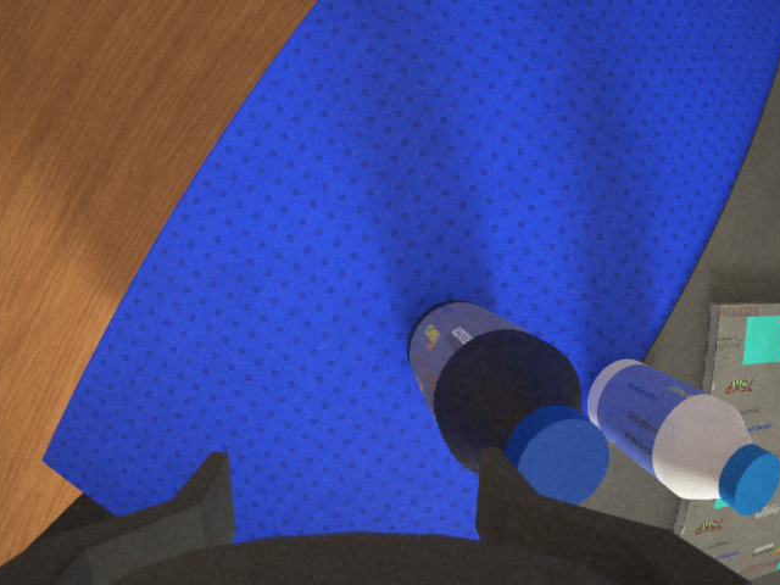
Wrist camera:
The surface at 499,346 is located 8.3 cm from the end effector's fingertips.
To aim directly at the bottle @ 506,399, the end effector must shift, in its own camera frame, up.
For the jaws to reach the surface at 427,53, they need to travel 4.5 cm right, 17.9 cm up and 17.9 cm forward.
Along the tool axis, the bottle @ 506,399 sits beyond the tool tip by 3.7 cm.
